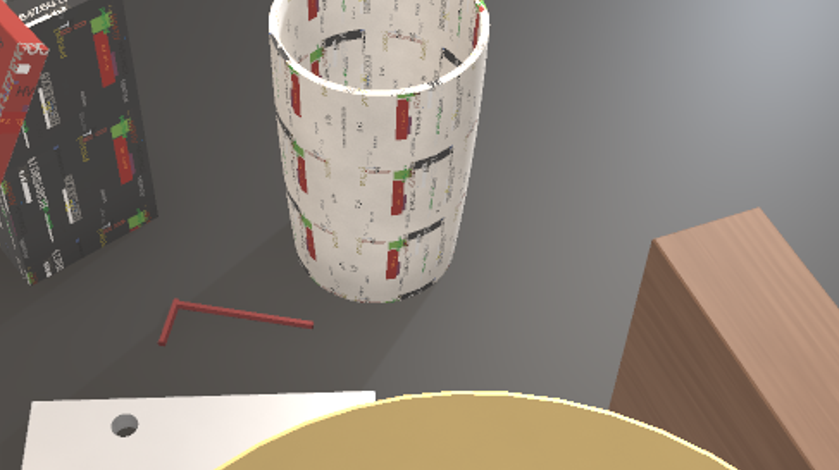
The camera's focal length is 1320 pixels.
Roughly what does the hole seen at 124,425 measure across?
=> Around 1.4 cm.
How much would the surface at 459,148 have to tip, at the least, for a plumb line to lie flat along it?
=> Around 2°.
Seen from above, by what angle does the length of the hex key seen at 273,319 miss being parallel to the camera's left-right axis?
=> Around 9°.
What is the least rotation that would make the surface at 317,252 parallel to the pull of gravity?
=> Around 4°.
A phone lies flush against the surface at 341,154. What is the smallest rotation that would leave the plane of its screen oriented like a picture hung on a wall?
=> Around 1°.
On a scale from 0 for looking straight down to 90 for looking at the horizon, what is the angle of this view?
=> Around 41°.
